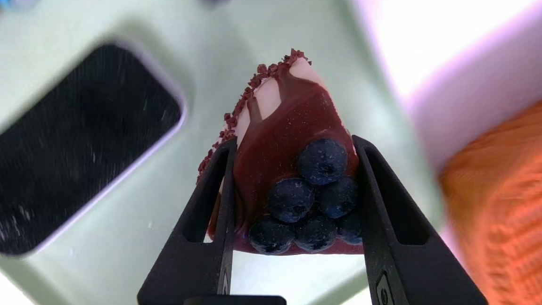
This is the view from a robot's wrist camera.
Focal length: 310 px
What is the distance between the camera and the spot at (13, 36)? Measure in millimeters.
167 mm
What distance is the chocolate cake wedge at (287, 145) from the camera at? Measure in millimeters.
89 mm
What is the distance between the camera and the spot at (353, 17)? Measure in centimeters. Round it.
20 cm
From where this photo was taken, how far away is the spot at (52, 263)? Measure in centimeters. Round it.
19 cm
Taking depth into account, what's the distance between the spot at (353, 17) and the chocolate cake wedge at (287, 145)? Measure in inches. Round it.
6 in
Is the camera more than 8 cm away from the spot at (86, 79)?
Yes
